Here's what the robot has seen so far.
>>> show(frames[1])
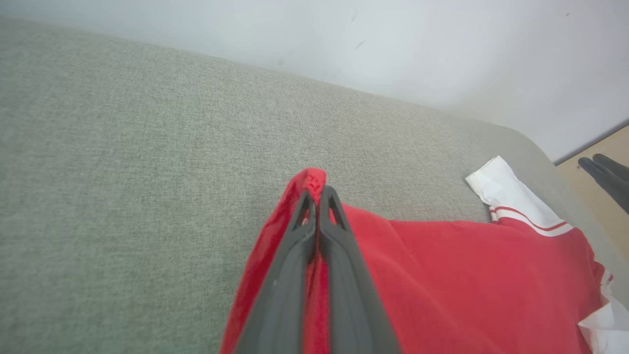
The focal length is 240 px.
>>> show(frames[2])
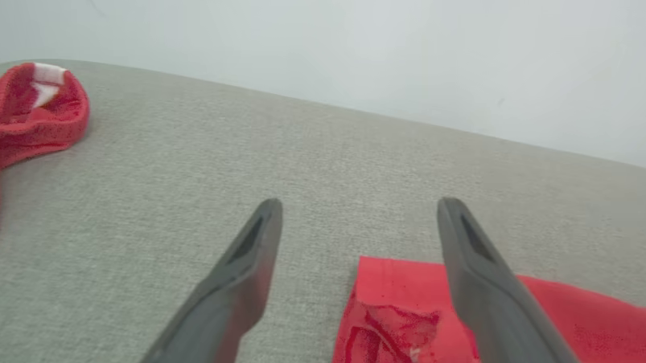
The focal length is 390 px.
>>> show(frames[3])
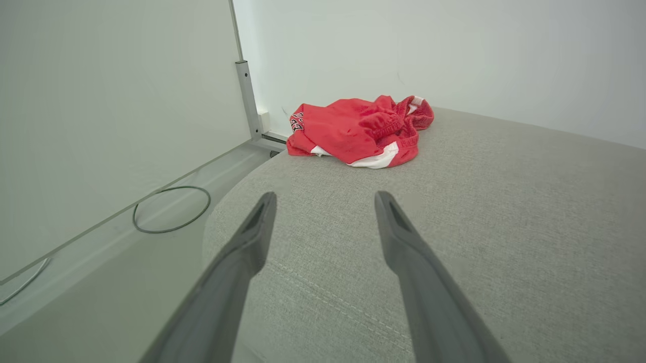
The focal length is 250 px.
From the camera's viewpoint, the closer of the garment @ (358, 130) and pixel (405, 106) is the garment @ (358, 130).
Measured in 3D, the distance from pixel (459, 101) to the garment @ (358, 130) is 493 mm.
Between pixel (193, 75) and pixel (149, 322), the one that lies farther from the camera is pixel (193, 75).
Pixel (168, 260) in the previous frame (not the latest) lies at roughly 207 mm from the camera.
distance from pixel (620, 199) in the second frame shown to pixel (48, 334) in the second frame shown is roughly 444 mm
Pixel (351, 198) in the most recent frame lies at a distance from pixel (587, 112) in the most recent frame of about 636 mm.
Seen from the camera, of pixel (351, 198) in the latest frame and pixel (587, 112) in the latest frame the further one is pixel (587, 112) in the latest frame.
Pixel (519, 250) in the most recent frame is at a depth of 213 mm.
